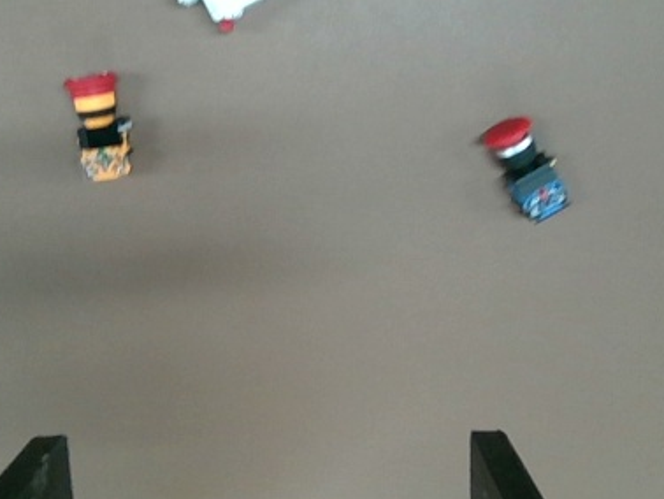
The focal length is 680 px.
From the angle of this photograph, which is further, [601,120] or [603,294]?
[603,294]

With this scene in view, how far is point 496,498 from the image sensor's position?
0.130 m

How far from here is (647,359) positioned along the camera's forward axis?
60.2 centimetres

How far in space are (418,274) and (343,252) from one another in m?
0.066

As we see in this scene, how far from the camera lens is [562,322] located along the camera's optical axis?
587 millimetres

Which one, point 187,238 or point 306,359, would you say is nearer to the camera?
point 187,238

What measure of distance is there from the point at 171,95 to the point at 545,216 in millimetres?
304

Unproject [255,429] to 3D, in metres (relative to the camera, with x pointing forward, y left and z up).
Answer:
(0.596, 0.066, -0.154)

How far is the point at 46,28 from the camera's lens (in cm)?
49.1

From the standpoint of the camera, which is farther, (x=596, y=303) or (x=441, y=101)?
(x=596, y=303)

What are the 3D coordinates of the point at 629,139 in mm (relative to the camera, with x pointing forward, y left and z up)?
(545, -239, 89)

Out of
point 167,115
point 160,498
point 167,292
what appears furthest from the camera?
point 160,498

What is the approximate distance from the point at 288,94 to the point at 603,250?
29.0 cm

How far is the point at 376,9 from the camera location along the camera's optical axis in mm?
503

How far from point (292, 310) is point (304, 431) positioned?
0.112m

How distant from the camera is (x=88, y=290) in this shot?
551mm

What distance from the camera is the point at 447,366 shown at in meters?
0.591

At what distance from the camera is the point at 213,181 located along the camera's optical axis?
533 mm

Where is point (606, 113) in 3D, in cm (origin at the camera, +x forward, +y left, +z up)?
(53.8, -21.9, 10.9)

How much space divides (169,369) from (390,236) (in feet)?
0.708

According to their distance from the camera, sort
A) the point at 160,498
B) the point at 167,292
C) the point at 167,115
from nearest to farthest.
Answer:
the point at 167,115
the point at 167,292
the point at 160,498

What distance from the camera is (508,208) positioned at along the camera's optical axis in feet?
1.822

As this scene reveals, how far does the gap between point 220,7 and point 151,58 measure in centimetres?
7.4
